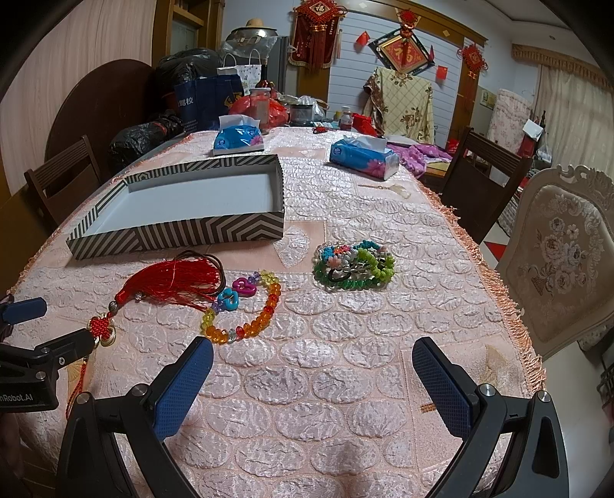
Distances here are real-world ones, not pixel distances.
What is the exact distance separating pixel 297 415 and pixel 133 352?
14.5 centimetres

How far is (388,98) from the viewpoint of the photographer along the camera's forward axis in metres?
2.12

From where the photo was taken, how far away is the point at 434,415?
0.13 metres

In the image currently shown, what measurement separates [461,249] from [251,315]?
0.29 metres

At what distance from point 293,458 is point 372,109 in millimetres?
3074

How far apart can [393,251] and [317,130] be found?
27.12 inches

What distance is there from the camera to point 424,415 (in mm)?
135

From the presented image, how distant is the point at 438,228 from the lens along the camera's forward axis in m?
0.32

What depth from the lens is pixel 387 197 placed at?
381mm

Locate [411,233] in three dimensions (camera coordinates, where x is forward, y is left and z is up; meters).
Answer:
(0.302, -0.142, 0.054)

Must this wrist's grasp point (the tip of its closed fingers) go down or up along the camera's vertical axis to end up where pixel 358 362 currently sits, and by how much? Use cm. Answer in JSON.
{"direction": "down", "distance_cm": 3.3}

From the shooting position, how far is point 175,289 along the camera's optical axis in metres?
0.20

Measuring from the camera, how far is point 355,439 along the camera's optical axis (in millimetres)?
126

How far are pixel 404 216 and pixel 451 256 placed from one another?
9.8cm

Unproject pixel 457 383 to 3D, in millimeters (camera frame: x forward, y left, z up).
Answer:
(66, -53, -40)

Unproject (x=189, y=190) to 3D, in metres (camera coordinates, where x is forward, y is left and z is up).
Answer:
(0.357, 0.208, 0.141)

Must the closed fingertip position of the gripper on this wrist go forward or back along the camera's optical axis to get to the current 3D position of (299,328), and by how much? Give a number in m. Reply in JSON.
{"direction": "forward", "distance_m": 0.059}

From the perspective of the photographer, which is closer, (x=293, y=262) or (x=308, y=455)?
(x=308, y=455)

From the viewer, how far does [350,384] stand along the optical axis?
6.07 inches

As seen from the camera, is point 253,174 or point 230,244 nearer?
point 230,244

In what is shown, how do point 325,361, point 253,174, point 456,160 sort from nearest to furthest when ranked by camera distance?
point 325,361 → point 253,174 → point 456,160

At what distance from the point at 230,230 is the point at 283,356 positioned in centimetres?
15.1

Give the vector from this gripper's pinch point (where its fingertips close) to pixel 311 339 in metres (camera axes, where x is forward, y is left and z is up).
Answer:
(0.053, -0.001, -0.017)

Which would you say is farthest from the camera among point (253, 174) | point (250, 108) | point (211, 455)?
point (250, 108)

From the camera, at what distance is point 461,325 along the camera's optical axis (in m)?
0.20

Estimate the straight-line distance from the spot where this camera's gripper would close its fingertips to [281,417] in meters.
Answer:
0.06

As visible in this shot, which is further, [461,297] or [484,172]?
[484,172]
